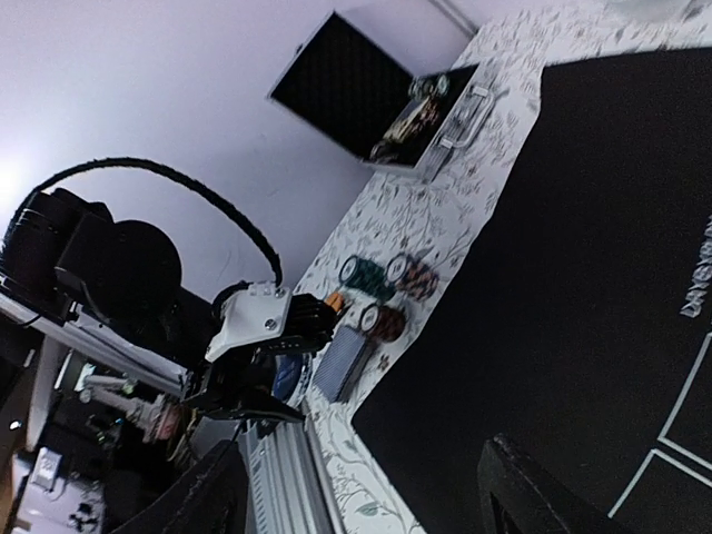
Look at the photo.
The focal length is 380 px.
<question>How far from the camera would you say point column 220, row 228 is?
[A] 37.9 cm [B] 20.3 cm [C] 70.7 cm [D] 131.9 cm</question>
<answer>[C] 70.7 cm</answer>
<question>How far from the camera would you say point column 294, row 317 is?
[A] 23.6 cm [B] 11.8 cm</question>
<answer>[A] 23.6 cm</answer>
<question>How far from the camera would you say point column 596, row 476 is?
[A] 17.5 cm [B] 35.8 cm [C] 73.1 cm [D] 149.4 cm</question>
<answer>[A] 17.5 cm</answer>
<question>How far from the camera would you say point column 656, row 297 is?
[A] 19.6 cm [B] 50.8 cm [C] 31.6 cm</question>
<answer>[A] 19.6 cm</answer>
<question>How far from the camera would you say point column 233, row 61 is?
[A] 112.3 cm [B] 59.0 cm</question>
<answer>[B] 59.0 cm</answer>
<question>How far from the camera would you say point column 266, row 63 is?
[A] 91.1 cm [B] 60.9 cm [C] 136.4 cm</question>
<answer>[B] 60.9 cm</answer>
